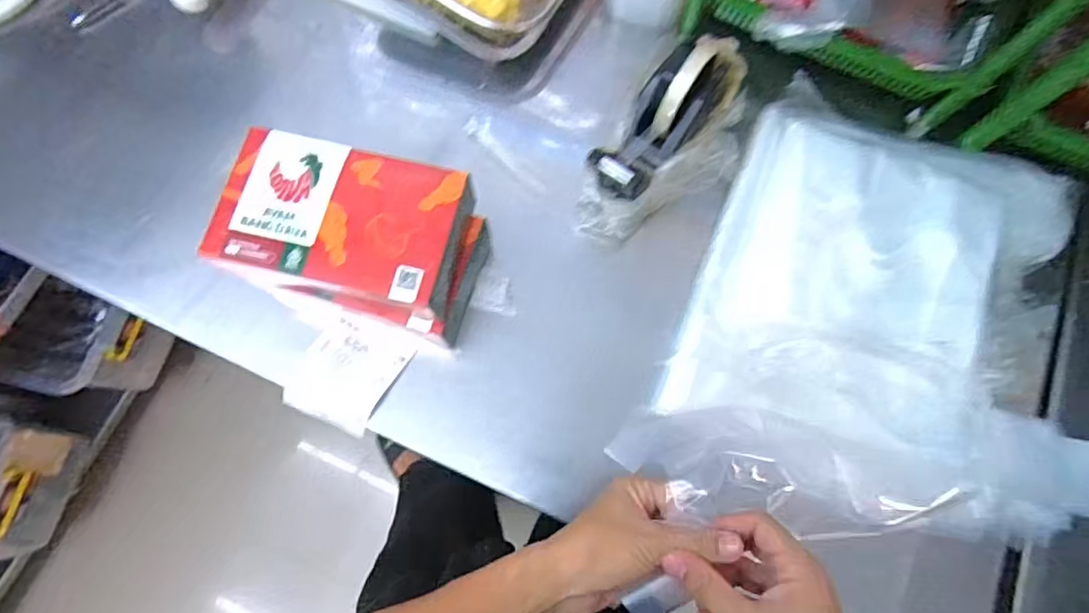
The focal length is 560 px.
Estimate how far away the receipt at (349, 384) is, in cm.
50.3
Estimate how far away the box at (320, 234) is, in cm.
43.9
